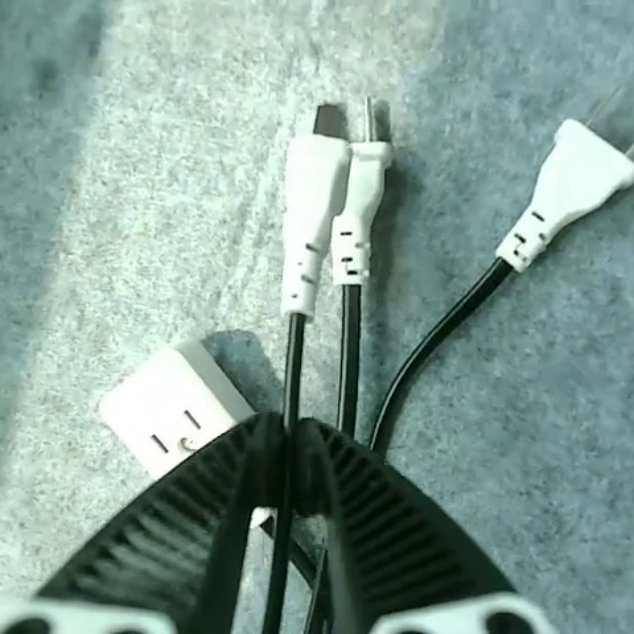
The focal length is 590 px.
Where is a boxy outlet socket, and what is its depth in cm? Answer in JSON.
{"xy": [165, 408], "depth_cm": 16.8}
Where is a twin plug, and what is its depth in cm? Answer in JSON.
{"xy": [358, 205], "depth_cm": 17.3}
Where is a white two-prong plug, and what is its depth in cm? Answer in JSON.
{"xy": [313, 200], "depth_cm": 17.3}
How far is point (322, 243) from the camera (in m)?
0.17
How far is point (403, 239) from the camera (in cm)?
17.9
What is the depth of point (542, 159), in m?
0.17
